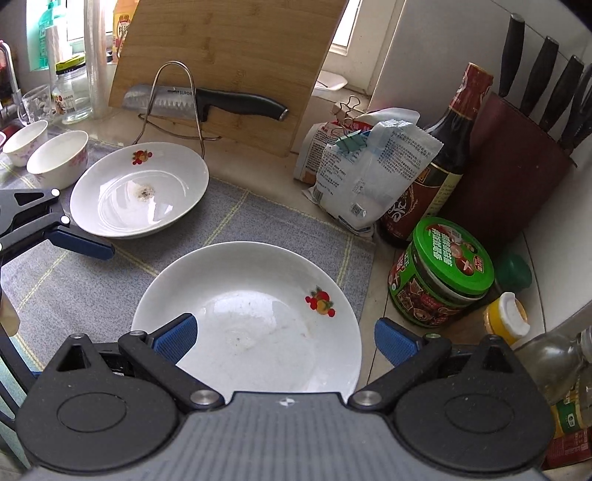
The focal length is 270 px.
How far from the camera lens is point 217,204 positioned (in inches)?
12.96

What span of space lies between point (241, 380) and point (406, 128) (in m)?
0.282

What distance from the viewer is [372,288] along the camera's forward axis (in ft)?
0.968

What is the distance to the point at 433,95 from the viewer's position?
10.99 inches

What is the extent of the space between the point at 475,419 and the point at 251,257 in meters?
0.227

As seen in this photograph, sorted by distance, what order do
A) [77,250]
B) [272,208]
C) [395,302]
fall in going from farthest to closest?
1. [272,208]
2. [395,302]
3. [77,250]

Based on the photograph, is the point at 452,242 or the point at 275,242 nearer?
the point at 452,242

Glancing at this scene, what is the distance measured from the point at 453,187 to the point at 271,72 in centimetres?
25.3

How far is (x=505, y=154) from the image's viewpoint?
0.204 metres

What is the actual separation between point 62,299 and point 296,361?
246 mm

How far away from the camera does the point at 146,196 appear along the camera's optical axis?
12.24 inches

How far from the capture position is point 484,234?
0.270 meters

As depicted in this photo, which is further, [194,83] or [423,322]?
[194,83]

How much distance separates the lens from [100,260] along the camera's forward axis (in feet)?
0.822

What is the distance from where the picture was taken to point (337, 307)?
230 mm

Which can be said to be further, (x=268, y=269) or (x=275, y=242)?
(x=275, y=242)

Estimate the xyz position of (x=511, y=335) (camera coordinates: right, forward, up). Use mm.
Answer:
(199, 174, -72)

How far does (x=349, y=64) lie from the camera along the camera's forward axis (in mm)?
376

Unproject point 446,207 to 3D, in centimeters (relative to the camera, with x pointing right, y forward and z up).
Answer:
(18.8, 28.1, 5.5)

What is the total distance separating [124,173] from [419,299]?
0.401 metres

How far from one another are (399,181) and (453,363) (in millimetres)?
227

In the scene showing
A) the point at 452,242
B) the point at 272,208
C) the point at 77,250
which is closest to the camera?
the point at 77,250

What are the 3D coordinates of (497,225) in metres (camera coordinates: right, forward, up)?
(0.249, 0.254, 0.034)
